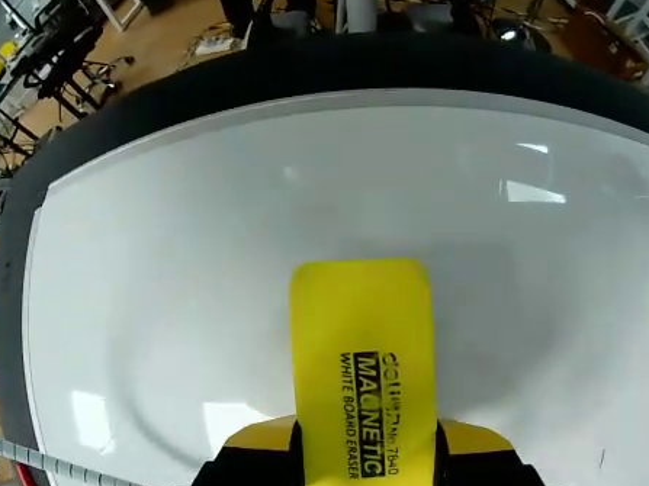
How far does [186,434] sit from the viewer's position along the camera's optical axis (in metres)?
0.13

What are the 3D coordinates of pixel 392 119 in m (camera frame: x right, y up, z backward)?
(0.037, 0.072, -0.164)

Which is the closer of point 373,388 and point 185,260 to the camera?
point 373,388

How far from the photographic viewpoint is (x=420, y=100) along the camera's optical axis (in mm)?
165

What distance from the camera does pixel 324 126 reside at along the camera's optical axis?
0.17 m

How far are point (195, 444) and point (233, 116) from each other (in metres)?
0.19

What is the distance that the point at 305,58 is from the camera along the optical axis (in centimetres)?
19.2

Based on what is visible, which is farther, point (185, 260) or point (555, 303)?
point (185, 260)

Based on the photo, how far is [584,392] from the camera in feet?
0.34

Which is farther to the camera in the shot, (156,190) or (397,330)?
(156,190)

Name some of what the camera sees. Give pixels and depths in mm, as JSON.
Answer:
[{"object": "eraser", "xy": [363, 370], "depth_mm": 86}]

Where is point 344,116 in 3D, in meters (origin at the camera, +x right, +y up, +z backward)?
(0.010, 0.074, -0.169)

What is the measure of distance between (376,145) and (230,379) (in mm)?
143

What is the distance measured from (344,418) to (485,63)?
0.768 feet

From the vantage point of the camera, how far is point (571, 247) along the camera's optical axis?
0.423 ft

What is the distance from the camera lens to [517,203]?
14.0 cm

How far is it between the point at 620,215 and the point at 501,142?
97mm

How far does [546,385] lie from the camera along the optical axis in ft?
0.37
